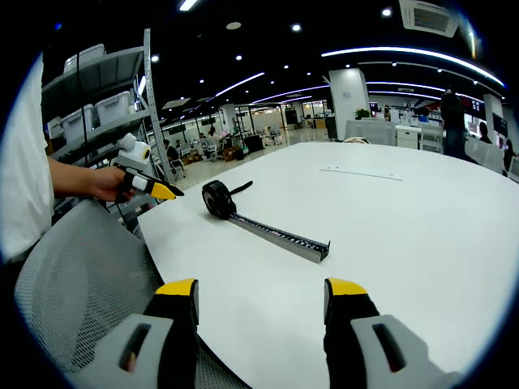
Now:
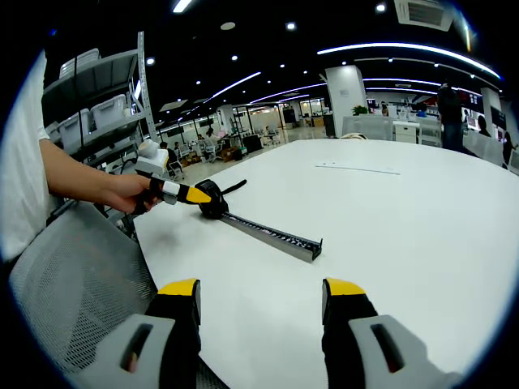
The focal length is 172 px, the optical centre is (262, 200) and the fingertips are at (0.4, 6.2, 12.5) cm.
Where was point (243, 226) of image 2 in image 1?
[252, 227]
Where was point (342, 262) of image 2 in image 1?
[349, 262]
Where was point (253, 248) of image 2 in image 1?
[260, 249]
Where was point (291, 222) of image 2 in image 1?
[298, 224]
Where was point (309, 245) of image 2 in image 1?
[317, 247]
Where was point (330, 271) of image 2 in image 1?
[336, 272]
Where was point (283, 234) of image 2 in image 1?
[292, 236]
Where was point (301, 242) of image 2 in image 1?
[309, 244]
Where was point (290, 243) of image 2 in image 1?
[299, 245]
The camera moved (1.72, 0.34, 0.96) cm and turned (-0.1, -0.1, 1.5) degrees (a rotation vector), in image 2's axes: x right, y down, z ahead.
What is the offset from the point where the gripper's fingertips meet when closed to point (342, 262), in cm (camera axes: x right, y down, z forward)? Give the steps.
Same point in image 1: (349, 262)
Lens distortion: too large to triangulate
Estimated depth ≈ 20.1 cm
Right of the camera ≈ 10.7 cm
Down from the camera ≈ 8.3 cm
From the fingertips = (right, down, depth) - fingertips = (10.7, 8.3, 20.1) - (0.4, 6.2, 12.5) = (10.3, 2.1, 7.6) cm
Would closing now pinch that exact spot? no
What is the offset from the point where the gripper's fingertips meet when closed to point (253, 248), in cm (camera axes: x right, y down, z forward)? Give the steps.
Same point in image 1: (260, 249)
Lens distortion: small
Corrected for the turn = (260, 249) rotated by (0.1, 0.1, -1.5) degrees = (262, 249)
Shift in x = 262 - 253 = 9 px, too small to triangulate
Estimated depth ≈ 27.1 cm
Right of the camera ≈ -1.5 cm
Down from the camera ≈ 7.8 cm
From the fingertips = (right, down, depth) - fingertips = (-1.5, 7.8, 27.1) - (0.4, 6.2, 12.5) = (-1.9, 1.6, 14.6) cm
Would closing now pinch that exact spot? no
